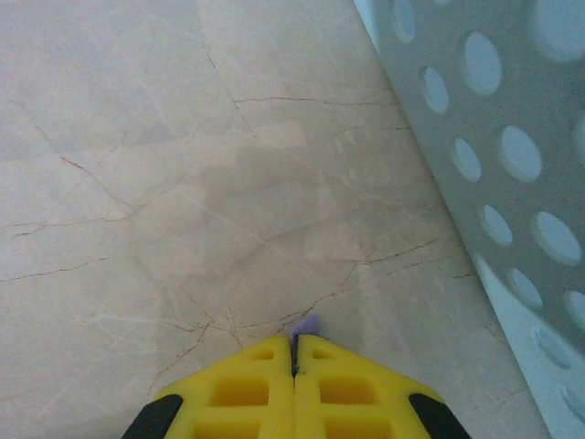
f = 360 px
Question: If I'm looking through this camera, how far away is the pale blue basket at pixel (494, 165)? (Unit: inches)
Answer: Approx. 2.4 inches.

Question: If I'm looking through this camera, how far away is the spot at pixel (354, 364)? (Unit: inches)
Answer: Approx. 2.9 inches.

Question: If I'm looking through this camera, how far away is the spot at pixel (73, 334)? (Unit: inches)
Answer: Approx. 3.5 inches.

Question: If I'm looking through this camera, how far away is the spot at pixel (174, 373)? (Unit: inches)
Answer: Approx. 3.7 inches.

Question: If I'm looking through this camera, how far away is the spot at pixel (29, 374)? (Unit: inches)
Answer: Approx. 3.6 inches.

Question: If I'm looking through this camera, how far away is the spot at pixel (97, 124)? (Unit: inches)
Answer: Approx. 3.4 inches.

